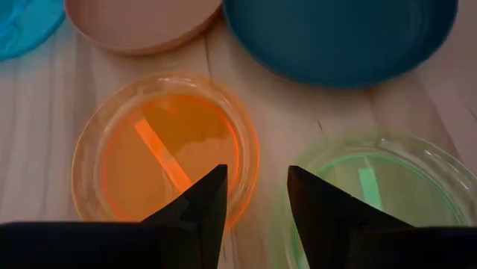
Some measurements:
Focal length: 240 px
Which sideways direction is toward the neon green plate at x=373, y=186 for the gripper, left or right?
right
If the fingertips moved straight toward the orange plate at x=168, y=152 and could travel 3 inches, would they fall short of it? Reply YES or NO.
YES
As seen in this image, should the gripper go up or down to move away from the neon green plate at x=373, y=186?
up
